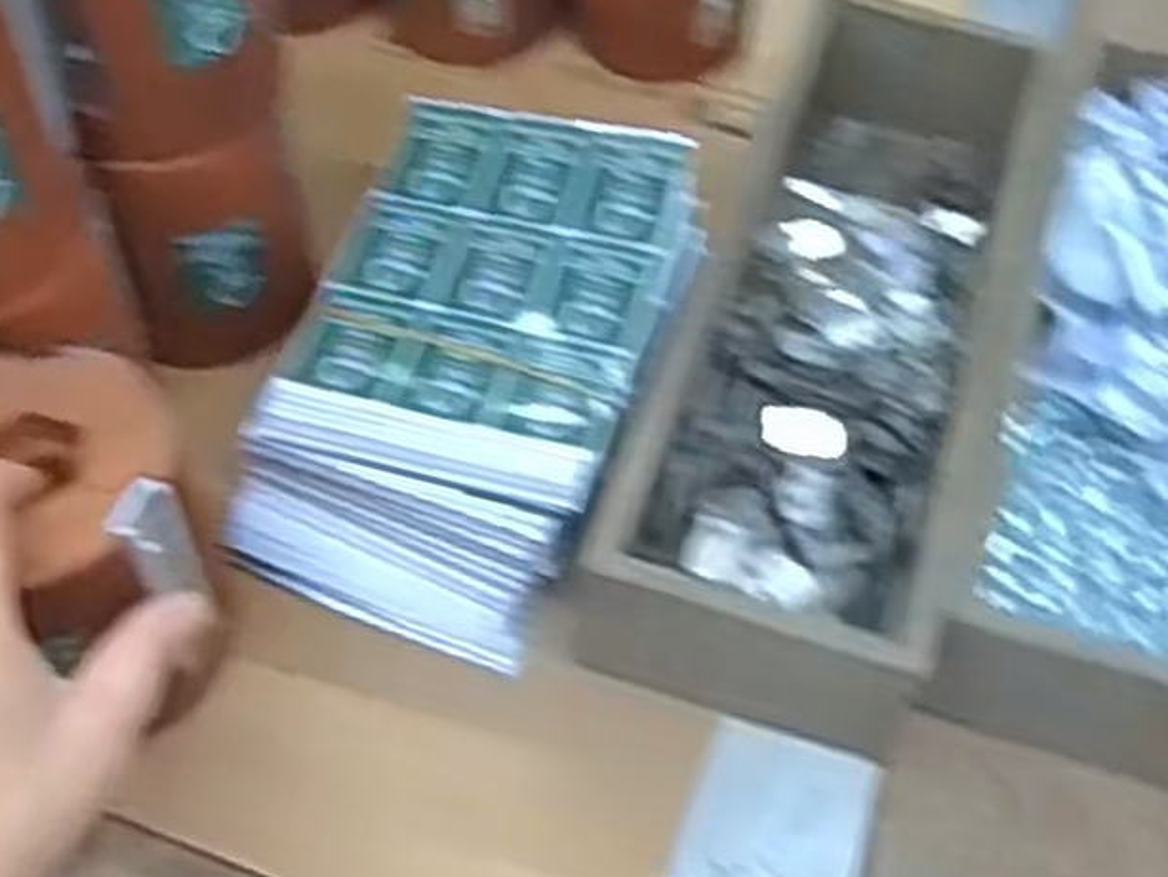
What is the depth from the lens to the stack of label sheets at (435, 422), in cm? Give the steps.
Opposite edges: (568, 119), (355, 621)
Physical span across the line of sight ≈ 18.5 cm
Span in pixels = √((568 − 355)² + (621 − 119)²) = 545 px
Focal length ≈ 1500 px
Distance = focal length × physical span ÷ span in pixels = 1500 × 18.5 ÷ 545 = 50.9 cm
